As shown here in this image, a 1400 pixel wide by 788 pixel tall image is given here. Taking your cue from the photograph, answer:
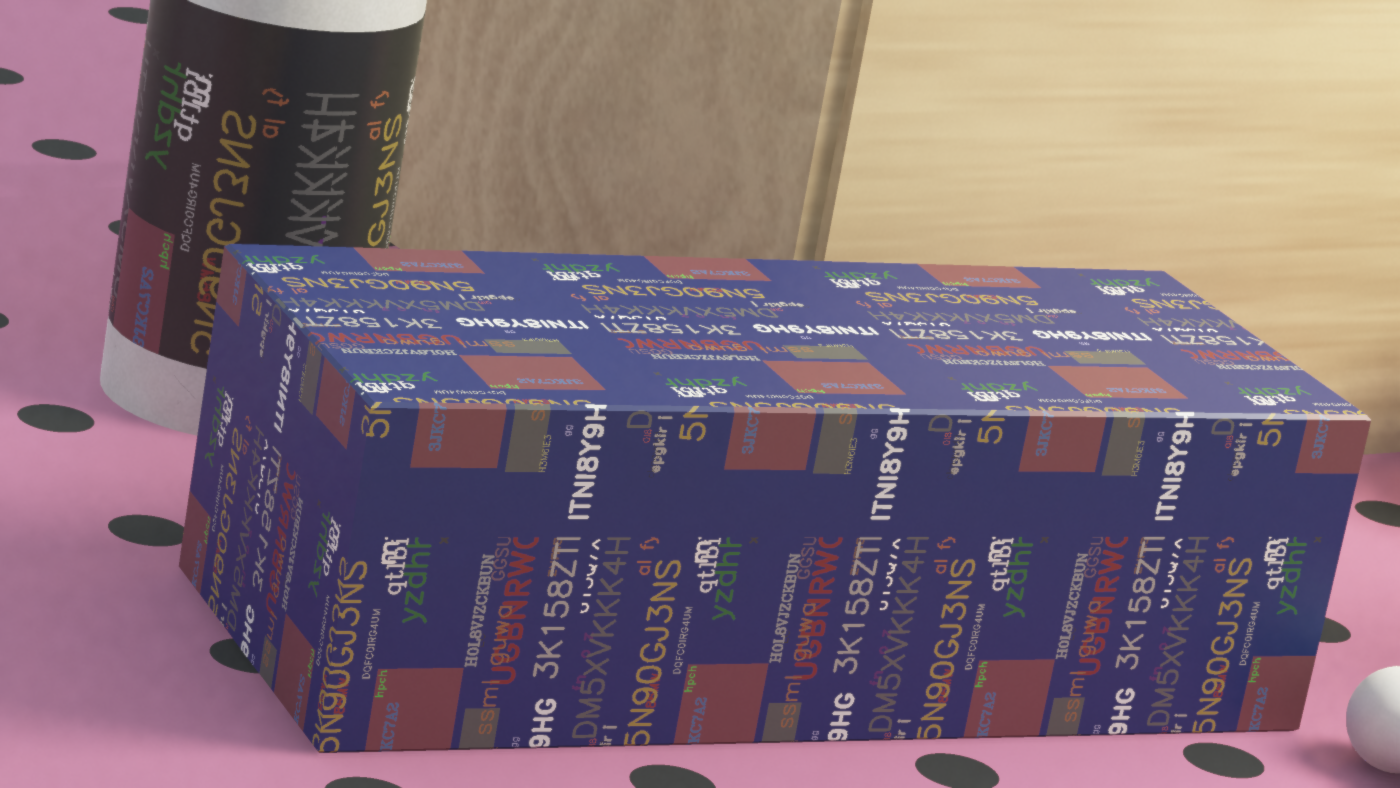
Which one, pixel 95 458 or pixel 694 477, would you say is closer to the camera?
pixel 694 477

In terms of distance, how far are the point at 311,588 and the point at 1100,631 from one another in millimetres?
157

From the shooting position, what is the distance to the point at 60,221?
106.2cm

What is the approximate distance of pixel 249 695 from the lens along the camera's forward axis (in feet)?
2.702

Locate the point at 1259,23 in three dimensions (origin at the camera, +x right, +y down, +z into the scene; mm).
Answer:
(123, -82, 994)

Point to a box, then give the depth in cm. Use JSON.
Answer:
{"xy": [756, 500], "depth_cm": 82.1}

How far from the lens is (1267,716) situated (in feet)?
2.914

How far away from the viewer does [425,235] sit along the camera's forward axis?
3.530 feet

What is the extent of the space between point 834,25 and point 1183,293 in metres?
0.091

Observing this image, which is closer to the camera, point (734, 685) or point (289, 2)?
point (734, 685)

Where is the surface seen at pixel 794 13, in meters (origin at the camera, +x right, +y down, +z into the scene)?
(0.020, -0.080, 0.947)

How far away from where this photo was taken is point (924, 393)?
83.8cm

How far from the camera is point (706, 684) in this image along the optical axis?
832 mm

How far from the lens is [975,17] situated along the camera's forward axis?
0.950 m

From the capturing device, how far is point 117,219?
3.512 feet

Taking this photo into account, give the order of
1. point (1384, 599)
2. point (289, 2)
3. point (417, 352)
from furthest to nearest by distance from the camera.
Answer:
point (1384, 599), point (289, 2), point (417, 352)

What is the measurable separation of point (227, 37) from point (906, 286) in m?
0.147

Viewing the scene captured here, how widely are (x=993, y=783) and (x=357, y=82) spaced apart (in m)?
0.202
